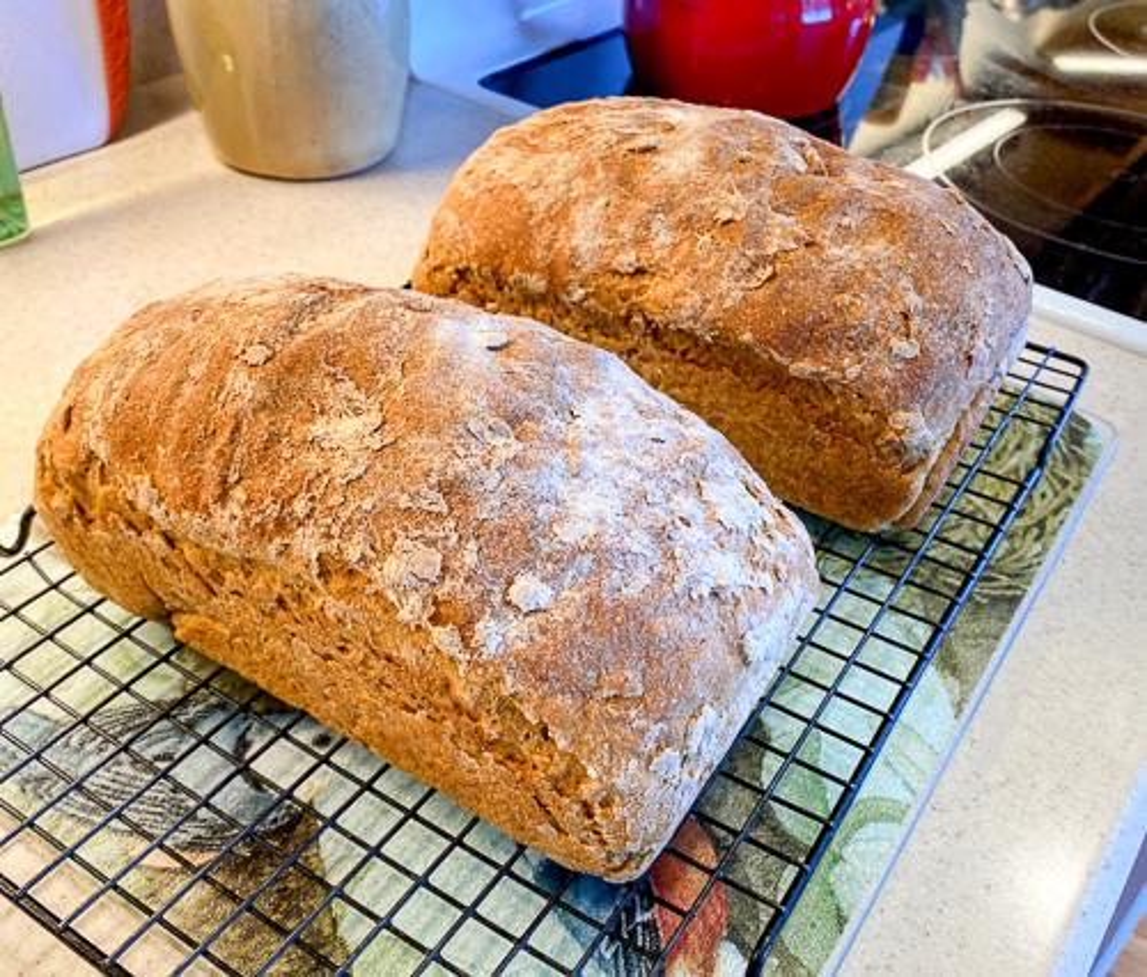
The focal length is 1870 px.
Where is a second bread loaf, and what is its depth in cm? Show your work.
Position in the image: (748, 287)
Edges: (464, 168), (992, 393)
Span in pixels = √((992 - 464)² + (393 - 168)²) = 574 px
Actual span ≈ 18.4 cm
Depth = focal length · actual span / span in pixels = 1870 · 18.4 / 574 = 59.9 cm
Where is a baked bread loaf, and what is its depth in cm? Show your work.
Position in the image: (437, 546)
Edges: (72, 381), (760, 691)
Span in pixels = √((760 - 72)² + (691 - 381)²) = 755 px
Actual span ≈ 20.1 cm
Depth = focal length · actual span / span in pixels = 1870 · 20.1 / 755 = 49.8 cm
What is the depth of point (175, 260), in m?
0.744
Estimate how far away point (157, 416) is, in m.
0.520
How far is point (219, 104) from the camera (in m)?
0.772
